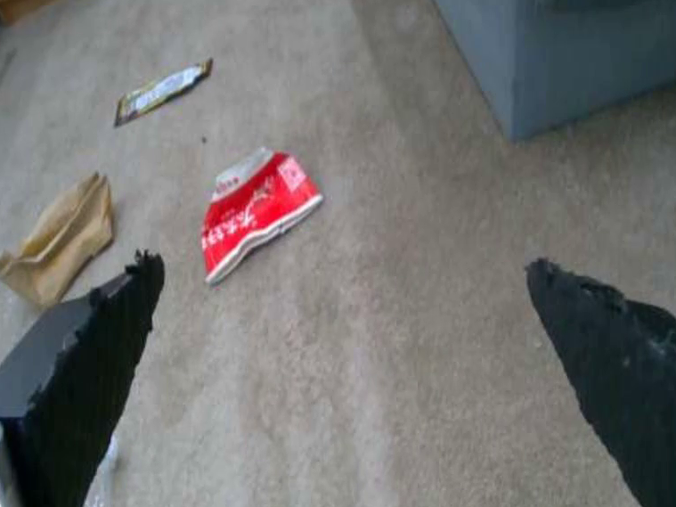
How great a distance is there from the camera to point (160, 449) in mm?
452

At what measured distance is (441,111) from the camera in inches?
23.68

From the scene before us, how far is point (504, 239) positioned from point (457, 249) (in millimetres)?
49

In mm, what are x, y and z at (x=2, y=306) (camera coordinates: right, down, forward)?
(-537, 63, 653)

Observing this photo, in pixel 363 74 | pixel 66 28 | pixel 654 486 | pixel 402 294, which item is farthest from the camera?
pixel 66 28

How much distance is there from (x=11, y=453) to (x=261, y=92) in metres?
0.73

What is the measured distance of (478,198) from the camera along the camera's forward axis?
1.672ft

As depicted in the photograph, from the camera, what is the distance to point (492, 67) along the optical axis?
52.8 cm

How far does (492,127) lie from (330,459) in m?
0.37

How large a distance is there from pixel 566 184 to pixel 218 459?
0.43m

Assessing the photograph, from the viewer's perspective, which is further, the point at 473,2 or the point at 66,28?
the point at 66,28

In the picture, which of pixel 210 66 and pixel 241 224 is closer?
pixel 241 224

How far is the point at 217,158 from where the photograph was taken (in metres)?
0.69

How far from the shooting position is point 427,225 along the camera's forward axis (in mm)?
511

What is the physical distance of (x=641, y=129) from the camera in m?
0.50

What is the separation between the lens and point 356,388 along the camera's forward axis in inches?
16.98

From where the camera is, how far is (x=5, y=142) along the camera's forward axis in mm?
953

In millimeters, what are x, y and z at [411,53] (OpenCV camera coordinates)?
(114, -234, 687)

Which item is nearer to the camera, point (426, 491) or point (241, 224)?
point (426, 491)

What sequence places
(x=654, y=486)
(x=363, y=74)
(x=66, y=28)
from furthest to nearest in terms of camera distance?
(x=66, y=28) → (x=363, y=74) → (x=654, y=486)

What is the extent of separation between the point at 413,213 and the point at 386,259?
0.06 metres

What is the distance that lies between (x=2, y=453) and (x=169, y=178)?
689 mm

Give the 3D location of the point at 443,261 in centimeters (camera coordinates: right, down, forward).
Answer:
(11.4, 0.7, 48.0)
